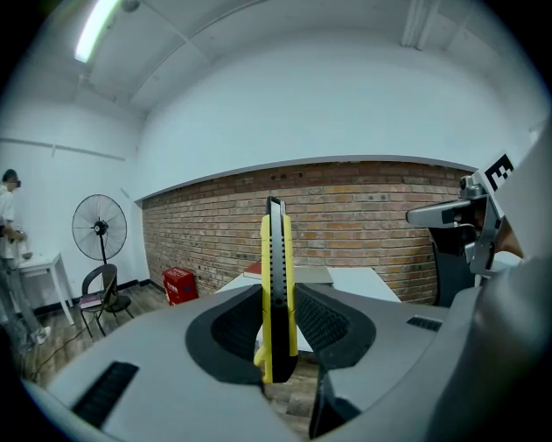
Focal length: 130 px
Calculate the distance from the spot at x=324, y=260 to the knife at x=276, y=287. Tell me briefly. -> Approximately 798 mm.
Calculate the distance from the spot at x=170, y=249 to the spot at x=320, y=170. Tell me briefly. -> Approximately 1755 mm.
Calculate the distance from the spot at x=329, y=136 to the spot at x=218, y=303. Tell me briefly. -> Approximately 847 mm.
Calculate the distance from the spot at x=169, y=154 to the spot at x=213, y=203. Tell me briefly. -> Approximately 824 mm.
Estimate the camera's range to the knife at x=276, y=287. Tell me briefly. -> 99 mm from the camera.
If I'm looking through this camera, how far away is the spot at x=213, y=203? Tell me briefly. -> That's 1064 mm.
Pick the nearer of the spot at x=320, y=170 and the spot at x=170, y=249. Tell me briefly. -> Pretty sure it's the spot at x=320, y=170.
